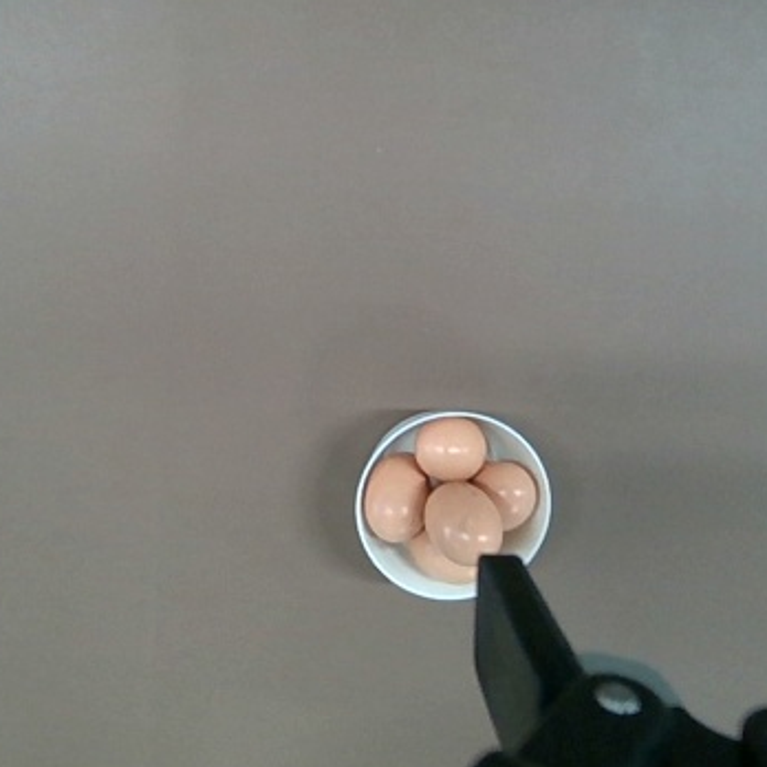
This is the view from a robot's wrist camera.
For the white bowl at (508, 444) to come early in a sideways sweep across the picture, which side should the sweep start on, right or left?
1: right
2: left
1: right
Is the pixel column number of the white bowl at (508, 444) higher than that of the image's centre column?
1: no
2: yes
2: yes
